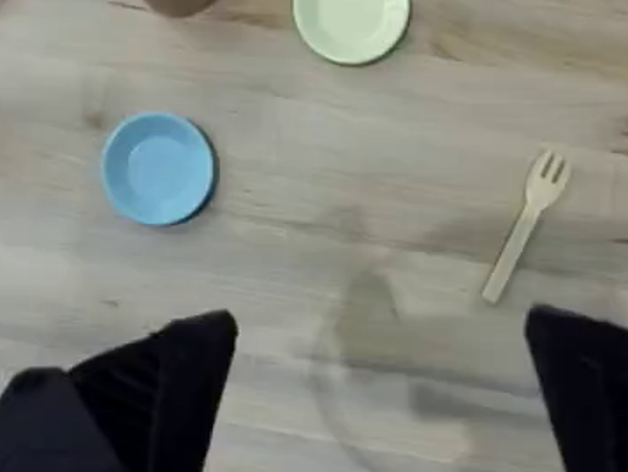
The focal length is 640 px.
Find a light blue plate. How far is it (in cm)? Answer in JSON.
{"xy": [159, 157], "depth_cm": 45.4}
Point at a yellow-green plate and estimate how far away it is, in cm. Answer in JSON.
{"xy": [350, 2], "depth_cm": 44.6}
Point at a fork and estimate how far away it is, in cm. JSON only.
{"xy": [549, 175], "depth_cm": 44.8}
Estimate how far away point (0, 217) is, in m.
0.46
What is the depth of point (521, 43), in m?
0.45
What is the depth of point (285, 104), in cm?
45.4
